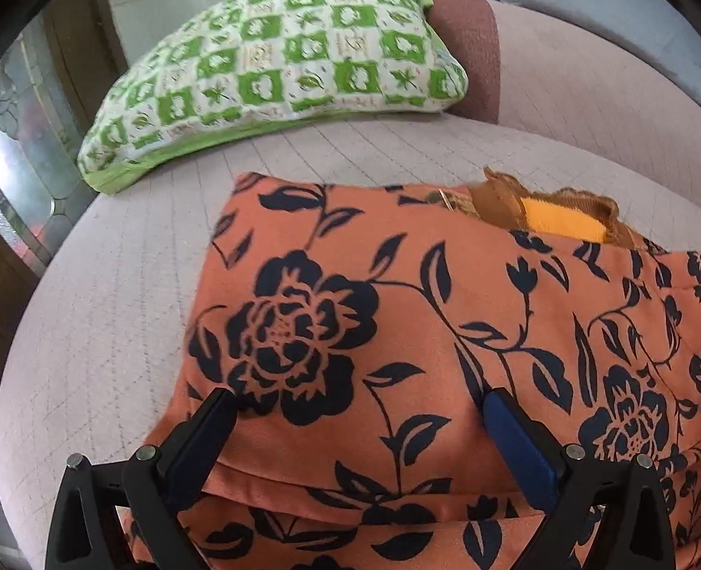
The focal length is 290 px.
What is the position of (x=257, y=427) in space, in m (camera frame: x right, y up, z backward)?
(-0.039, -0.058, -0.107)

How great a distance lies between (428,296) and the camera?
12.7 cm

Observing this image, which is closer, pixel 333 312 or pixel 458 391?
pixel 458 391

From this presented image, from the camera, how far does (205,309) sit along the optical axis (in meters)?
0.136

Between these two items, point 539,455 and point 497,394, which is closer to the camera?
point 539,455

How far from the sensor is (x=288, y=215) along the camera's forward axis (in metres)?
0.150

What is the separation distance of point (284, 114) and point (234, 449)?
299 millimetres

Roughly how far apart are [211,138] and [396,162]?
0.209 m

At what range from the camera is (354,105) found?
26.8 cm

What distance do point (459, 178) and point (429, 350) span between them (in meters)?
0.177

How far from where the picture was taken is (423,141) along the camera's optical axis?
276mm

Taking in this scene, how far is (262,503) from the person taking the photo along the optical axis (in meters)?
0.087

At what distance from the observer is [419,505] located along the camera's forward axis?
8.2 cm

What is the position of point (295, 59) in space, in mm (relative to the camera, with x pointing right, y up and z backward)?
(-56, 226, -224)

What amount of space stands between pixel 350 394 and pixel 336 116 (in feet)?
0.979

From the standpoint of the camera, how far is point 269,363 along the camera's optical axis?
121mm

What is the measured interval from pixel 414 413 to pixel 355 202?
107mm

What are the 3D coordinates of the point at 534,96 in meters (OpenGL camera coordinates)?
(0.257, 0.277, -0.292)

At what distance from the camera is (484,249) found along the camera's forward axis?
0.137 meters

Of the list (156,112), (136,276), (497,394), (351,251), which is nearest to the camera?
(497,394)

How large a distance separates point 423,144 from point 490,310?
21.8 cm

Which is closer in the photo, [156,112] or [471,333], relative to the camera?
[471,333]

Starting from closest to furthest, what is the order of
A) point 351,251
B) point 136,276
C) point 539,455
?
1. point 539,455
2. point 351,251
3. point 136,276
